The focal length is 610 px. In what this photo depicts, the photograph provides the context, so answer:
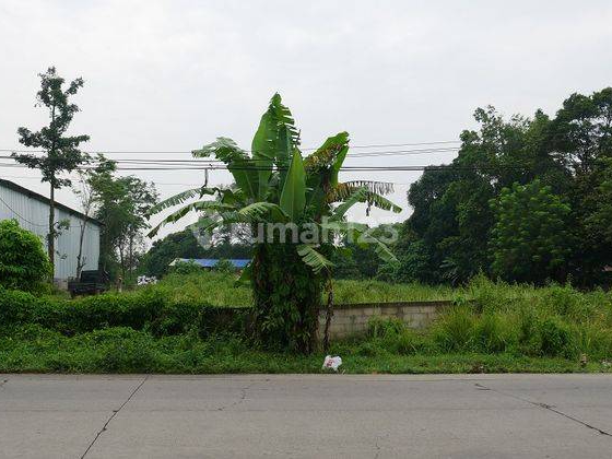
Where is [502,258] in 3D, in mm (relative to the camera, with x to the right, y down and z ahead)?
(12125, 1792, 37719)

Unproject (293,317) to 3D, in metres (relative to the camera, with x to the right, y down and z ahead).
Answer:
(-0.25, 1.72, 11.87)

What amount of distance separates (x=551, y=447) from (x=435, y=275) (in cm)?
4701

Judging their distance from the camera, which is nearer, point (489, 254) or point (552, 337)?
point (552, 337)

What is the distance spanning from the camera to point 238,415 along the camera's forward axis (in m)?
7.09

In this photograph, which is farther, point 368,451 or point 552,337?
point 552,337

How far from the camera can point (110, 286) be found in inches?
1653

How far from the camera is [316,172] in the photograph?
12.7m

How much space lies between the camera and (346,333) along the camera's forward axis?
13951mm

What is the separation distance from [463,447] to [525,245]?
31.9m

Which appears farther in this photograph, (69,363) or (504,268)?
(504,268)

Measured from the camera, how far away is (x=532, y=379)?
414 inches

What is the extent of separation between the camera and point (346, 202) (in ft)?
41.9

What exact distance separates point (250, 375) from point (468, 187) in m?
35.8

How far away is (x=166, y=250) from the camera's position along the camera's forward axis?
7467cm

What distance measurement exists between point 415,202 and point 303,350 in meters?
42.7

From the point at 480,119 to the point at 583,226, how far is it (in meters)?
11.0

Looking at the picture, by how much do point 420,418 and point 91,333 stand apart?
7.87 m

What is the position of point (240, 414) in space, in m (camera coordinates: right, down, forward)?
(-0.77, 2.19, 7.15)

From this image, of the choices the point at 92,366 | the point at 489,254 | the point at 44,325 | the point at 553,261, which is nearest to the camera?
the point at 92,366

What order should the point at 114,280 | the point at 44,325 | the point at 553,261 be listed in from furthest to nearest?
the point at 114,280 > the point at 553,261 > the point at 44,325

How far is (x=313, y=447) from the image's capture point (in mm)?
5745

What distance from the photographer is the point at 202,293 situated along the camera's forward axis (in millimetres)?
19281
